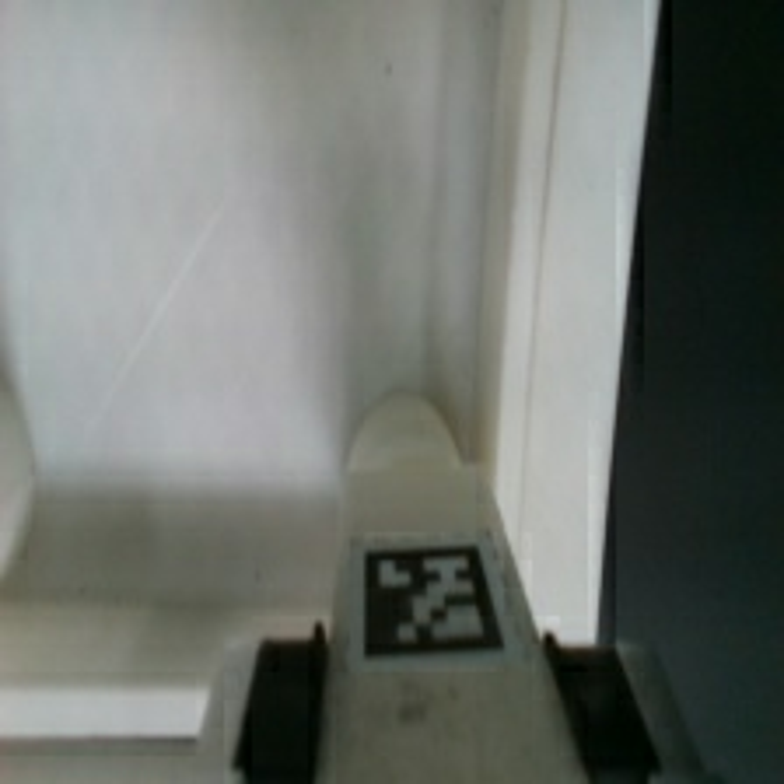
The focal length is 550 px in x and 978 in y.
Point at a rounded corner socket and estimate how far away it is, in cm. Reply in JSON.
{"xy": [421, 439], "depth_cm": 12.7}
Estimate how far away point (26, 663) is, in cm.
12.2
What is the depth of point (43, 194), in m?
0.138
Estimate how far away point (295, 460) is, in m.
0.152
